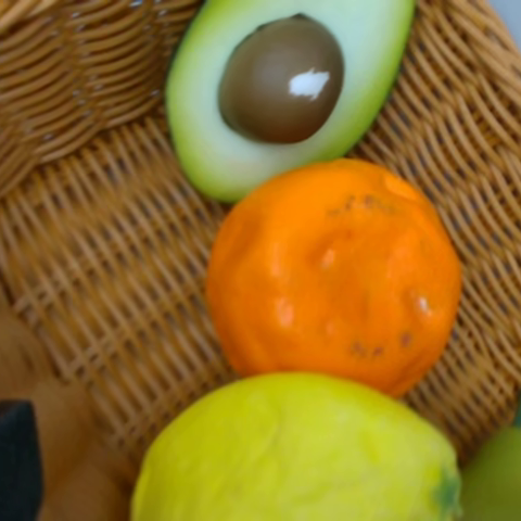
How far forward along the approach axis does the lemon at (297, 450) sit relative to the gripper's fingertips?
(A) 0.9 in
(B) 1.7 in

A

